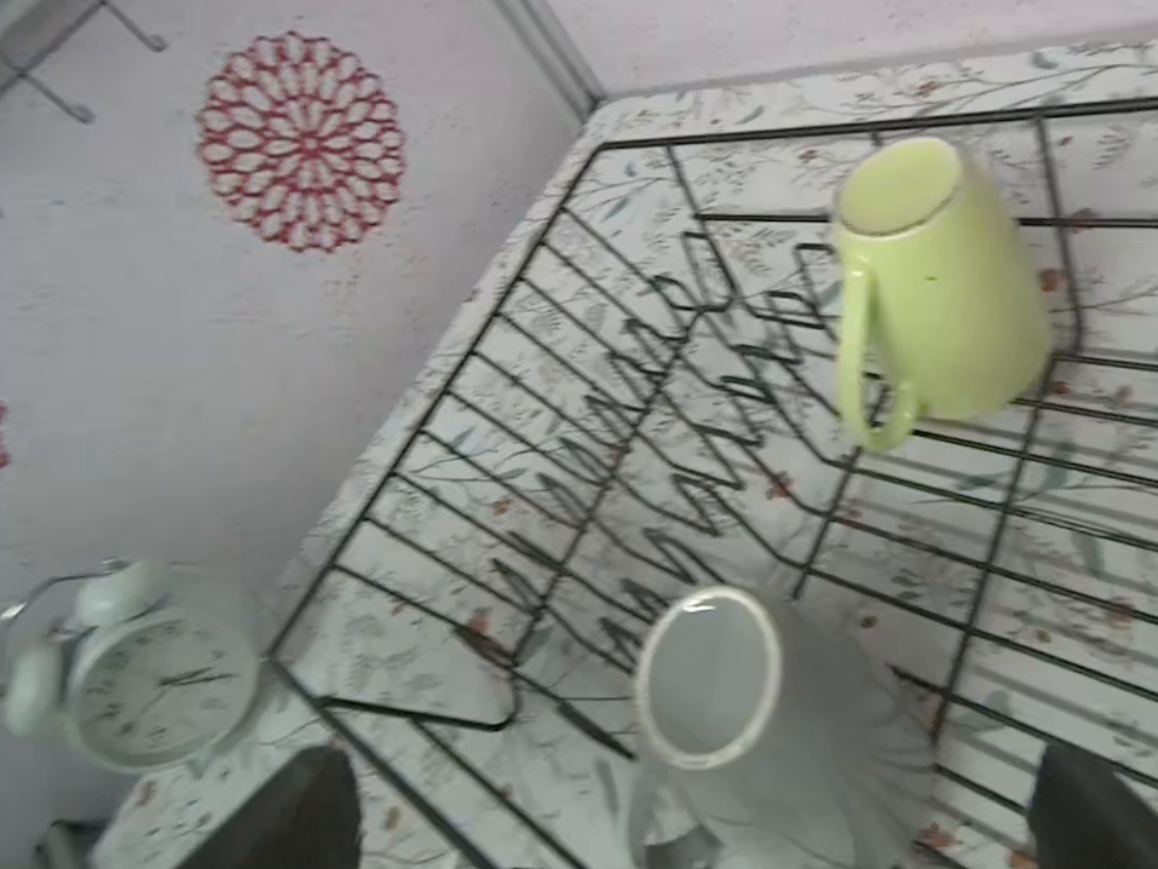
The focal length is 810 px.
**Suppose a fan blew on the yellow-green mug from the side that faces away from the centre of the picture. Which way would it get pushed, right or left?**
left

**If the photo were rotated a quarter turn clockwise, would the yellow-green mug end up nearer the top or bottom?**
bottom

